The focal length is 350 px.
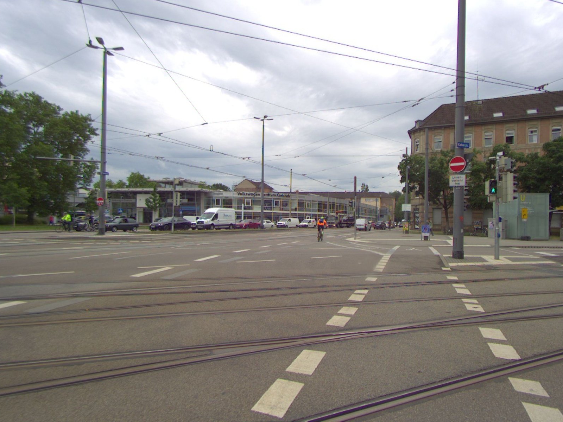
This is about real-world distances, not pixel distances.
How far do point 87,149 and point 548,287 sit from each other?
6545cm

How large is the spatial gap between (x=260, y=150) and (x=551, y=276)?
127 ft

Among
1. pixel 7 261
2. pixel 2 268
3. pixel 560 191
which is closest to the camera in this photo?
pixel 2 268

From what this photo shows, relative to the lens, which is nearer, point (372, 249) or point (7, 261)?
point (7, 261)

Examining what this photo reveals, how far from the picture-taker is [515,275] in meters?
9.25

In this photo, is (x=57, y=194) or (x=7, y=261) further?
(x=57, y=194)

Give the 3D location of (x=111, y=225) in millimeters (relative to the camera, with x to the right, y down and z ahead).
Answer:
(-16159, 1367, 32816)

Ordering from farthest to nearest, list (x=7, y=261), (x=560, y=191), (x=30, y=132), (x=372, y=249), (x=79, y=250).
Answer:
1. (x=30, y=132)
2. (x=560, y=191)
3. (x=372, y=249)
4. (x=79, y=250)
5. (x=7, y=261)

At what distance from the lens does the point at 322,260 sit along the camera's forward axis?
11428 millimetres

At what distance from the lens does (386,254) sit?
13.5 meters

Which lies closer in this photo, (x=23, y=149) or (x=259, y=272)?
(x=259, y=272)

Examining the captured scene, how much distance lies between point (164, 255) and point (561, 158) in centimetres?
4350

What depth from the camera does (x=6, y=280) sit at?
7.25 meters

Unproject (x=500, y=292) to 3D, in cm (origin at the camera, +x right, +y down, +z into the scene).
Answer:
(447, 160, 708)

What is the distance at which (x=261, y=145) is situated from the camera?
45.7m

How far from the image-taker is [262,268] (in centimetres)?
955

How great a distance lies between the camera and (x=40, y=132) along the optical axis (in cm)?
5488

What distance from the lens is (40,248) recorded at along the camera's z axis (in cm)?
1392

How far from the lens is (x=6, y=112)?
45.0 meters

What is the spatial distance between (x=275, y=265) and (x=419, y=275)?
3947 mm

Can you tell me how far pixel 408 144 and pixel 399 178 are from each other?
41.4 feet

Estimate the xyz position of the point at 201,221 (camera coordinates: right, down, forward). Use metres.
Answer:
(-9.03, 1.11, 39.17)

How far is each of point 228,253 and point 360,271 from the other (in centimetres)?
509
